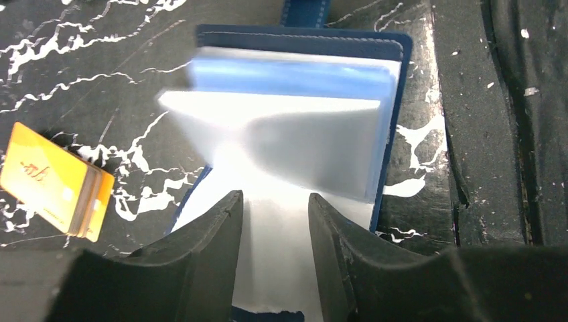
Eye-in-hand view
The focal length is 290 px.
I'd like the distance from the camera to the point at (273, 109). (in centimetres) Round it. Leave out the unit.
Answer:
13
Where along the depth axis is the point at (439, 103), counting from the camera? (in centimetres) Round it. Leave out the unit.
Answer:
14
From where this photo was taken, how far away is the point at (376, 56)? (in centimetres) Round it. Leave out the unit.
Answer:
12
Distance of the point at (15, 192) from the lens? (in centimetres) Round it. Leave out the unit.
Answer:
22
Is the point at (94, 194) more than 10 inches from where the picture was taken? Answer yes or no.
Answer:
No.
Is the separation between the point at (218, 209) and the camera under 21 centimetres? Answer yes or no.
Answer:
Yes.
